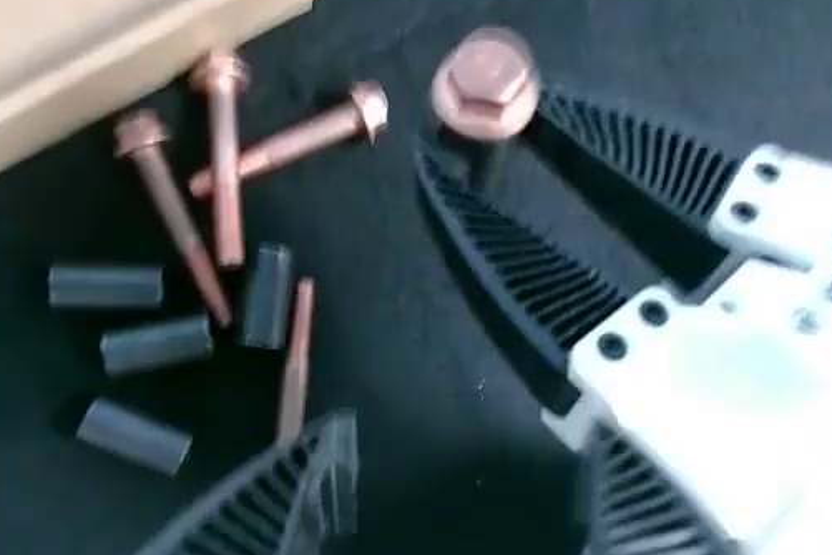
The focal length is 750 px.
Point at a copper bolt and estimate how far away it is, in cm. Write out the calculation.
Position in the image: (138, 132)
Opposite edges: (127, 115), (230, 320)
Size in pixels = sqrt((230 - 127)^2 + (320 - 115)^2) = 229 px
Actual size: about 7.8 cm
Depth = focal length * actual size / size in pixels = 750 * 7.8 / 229 = 25.5 cm
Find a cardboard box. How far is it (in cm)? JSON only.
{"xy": [27, 44], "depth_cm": 26.2}
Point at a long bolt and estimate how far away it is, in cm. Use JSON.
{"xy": [296, 368], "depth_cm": 26.8}
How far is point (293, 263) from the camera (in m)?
0.280
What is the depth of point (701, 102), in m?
0.320
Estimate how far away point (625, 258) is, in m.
0.305
